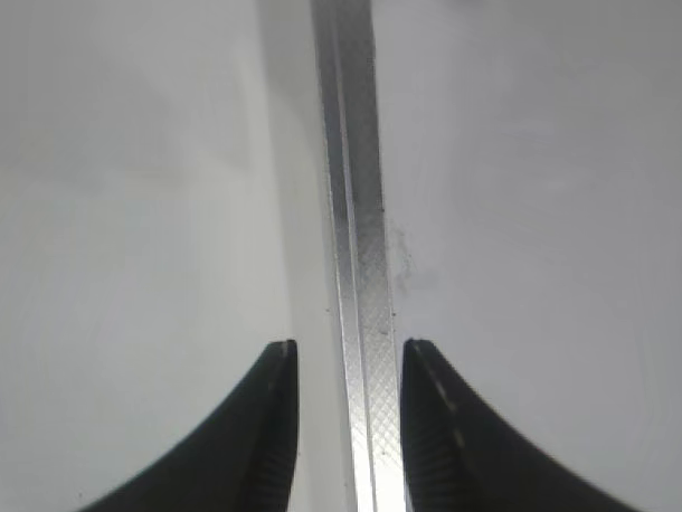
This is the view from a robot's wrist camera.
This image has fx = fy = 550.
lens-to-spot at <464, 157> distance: 174 millimetres
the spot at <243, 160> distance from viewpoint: 175 millimetres
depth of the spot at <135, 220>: 179 millimetres
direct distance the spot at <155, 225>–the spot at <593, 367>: 156 millimetres
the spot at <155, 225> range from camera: 180 millimetres
